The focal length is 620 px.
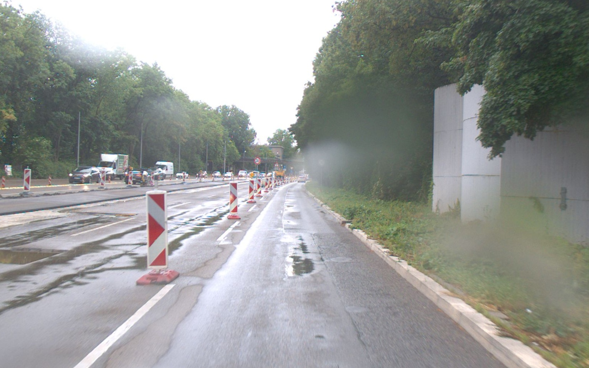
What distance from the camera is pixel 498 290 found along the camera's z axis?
7.22 meters

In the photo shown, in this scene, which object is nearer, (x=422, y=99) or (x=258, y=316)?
(x=258, y=316)

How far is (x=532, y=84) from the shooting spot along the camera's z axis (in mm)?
10532

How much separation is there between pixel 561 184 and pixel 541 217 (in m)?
0.94

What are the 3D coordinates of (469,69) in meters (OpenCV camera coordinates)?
(3.54, -2.21, 12.55)

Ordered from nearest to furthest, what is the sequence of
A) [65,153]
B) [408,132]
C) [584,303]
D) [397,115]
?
[584,303] < [397,115] < [408,132] < [65,153]

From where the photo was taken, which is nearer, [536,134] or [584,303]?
[584,303]

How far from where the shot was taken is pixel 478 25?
40.6 feet

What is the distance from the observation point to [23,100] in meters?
56.4

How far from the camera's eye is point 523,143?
49.0 feet

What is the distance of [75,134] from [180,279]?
6663cm

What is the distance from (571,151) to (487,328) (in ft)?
31.8

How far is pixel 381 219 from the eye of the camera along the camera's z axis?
18846mm

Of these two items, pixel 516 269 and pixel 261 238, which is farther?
pixel 261 238

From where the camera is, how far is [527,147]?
14898 mm

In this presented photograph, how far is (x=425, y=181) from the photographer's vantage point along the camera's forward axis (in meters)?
29.3

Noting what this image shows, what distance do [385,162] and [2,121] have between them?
1336 inches

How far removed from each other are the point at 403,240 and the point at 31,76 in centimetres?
5422

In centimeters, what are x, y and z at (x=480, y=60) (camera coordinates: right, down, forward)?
(369, -233, 1230)

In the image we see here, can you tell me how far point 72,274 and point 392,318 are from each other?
5.25 meters

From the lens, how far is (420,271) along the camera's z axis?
31.5 feet

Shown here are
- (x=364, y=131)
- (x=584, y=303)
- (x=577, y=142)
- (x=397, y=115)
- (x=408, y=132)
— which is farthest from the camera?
(x=364, y=131)

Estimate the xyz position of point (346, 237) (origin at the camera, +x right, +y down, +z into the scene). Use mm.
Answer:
(1350, 1323, 16018)
